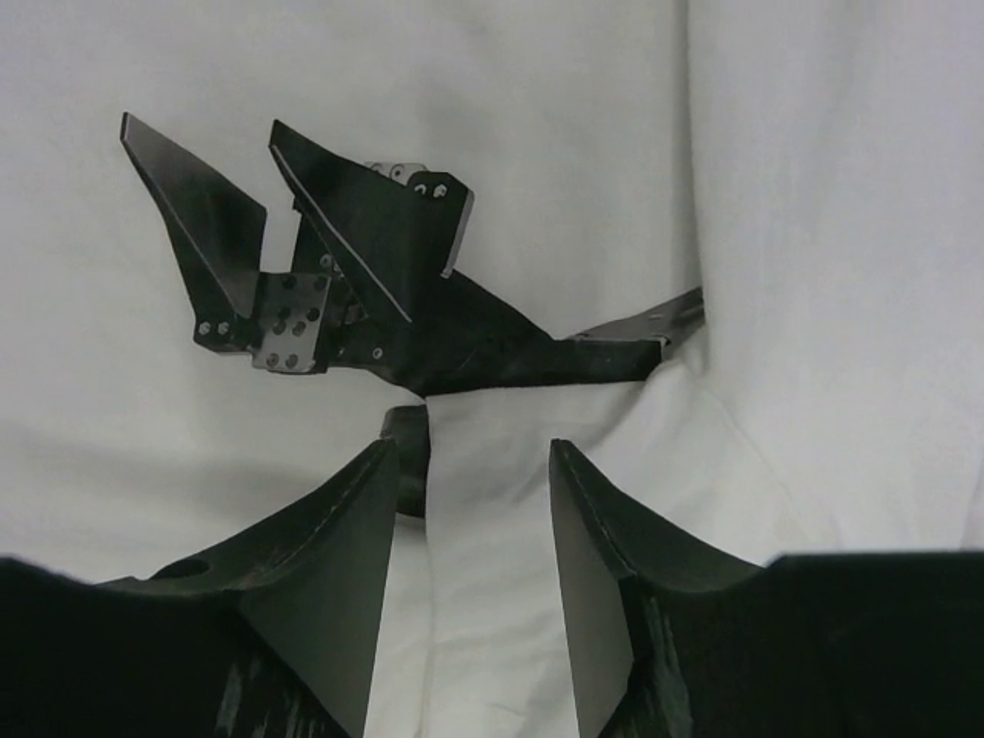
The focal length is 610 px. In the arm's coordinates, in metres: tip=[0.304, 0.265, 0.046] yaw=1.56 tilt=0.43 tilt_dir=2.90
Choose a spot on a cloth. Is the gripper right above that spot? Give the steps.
Cloth: at (800, 231)
Where the gripper would land: (465, 407)
Gap right in the picture ≈ 0.089 m
Gap up in the picture ≈ 0.047 m
Picture right, in the arm's axes = (cos(yaw), sin(yaw)) = (cos(1.56), sin(1.56)) = (0.011, 1.000)
Picture up, in the arm's axes = (-sin(yaw), cos(yaw)) = (-1.000, 0.011)
Move = gap right * picture right + gap up * picture up = 0.089 * (0.011, 1.000) + 0.047 * (-1.000, 0.011) = (-0.046, 0.090) m
Goal = tip + move = (0.304, 0.265) + (-0.046, 0.090) = (0.258, 0.355) m
Length of the move = sqrt((-0.046)^2 + 0.090^2) = 0.101 m
Lined up (within 0.02 m)? 0.101 >= 0.02, so no
